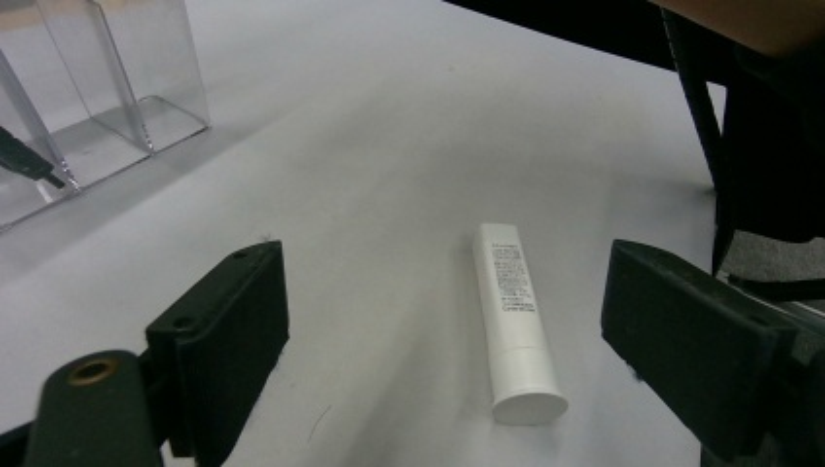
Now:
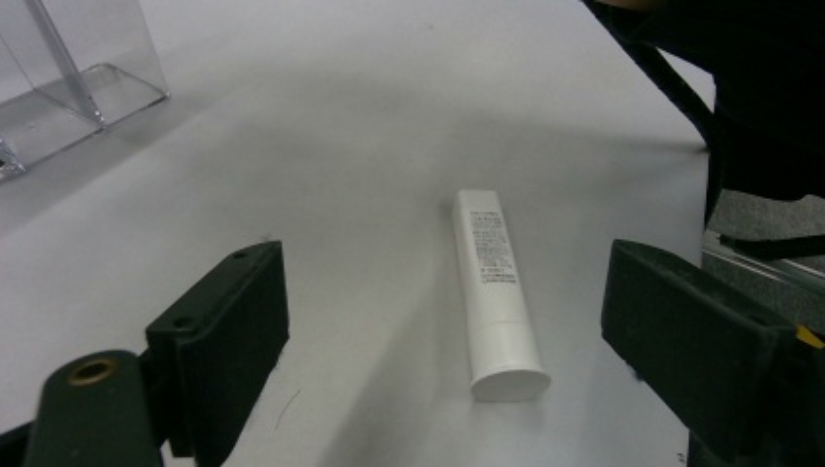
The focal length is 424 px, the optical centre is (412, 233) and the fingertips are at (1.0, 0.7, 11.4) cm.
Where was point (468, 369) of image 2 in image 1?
[489, 390]
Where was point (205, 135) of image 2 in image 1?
[243, 164]
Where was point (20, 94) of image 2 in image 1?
[78, 121]
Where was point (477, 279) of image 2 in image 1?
[498, 307]
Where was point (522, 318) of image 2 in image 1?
[541, 344]
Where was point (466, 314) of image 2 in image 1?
[487, 339]
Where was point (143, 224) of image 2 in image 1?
[185, 245]
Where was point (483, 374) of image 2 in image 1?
[504, 396]
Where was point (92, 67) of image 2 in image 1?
[143, 98]
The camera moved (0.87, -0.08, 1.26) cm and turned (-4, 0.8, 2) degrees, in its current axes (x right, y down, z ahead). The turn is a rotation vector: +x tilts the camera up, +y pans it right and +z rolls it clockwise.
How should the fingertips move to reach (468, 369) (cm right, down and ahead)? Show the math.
Same point in image 1: (489, 390)
Lens distortion: small
With the camera's turn undone = (489, 390) rotated by (4, -0.8, -2) degrees = (486, 354)
Parallax in x = 486 - 468 = 18 px
Pixels from centre = 486 - 412 = 74 px
Depth = (focal length × move right - pixels from centre × move ahead) / parallax = (424 × 0.87 - 74 × 1.26) / 18 = (368.88 - 93.24) / 18 = 275.64 / 18 = 15.3 cm
Right of the camera = (x - centre x) × depth / focal length = (468 - 412) × 15.3 / 424 = 2.0 cm
Down from the camera = (y - centre y) × depth / focal length = (369 - 233) × 15.3 / 424 = 4.9 cm
From the fingertips = (right, down, depth) - fingertips = (2.0, 4.9, 15.3) - (1.0, 0.7, 11.4) = (1.0, 4.2, 3.9) cm
Is that point where the fingertips would close? no
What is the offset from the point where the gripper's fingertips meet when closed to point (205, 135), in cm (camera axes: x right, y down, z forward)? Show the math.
Same point in image 1: (243, 164)
Lens distortion: small
With the camera's turn undone = (243, 164) rotated by (4, -0.8, -2) degrees = (231, 139)
Parallax in x = 231 - 205 = 26 px
Pixels from centre = 231 - 412 = -181 px
Depth = (focal length × move right - pixels from centre × move ahead) / parallax = (424 × 0.87 - (-181) × 1.26) / 26 = (368.88 - (-228.06)) / 26 = 596.94 / 26 = 23.0 cm
Right of the camera = (x - centre x) × depth / focal length = (205 - 412) × 23.0 / 424 = -11.2 cm
Down from the camera = (y - centre y) × depth / focal length = (135 - 233) × 23.0 / 424 = -5.3 cm
From the fingertips = (right, down, depth) - fingertips = (-11.2, -5.3, 23.0) - (1.0, 0.7, 11.4) = (-12.2, -6.0, 11.6) cm
Is that point where the fingertips would close? no
